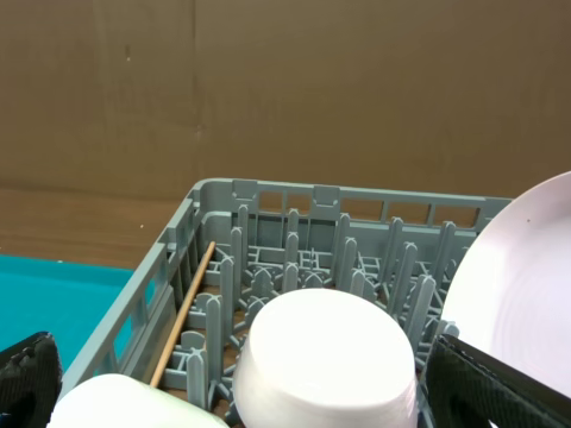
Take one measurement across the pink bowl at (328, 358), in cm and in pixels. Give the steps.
True size ≈ 10.1 cm
Edges: (238, 358), (413, 358)
Apparent size = 413 − 238 = 175 px
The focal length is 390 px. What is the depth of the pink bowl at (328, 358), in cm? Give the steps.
Depth = focal length × true size / apparent size = 390 × 10.1 / 175 = 22.5 cm
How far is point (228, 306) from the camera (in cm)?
37.1
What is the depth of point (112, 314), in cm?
23.6
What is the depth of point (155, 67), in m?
0.57
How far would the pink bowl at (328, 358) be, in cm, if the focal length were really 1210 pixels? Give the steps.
Depth = focal length × true size / apparent size = 1210 × 10.1 / 175 = 69.8 cm
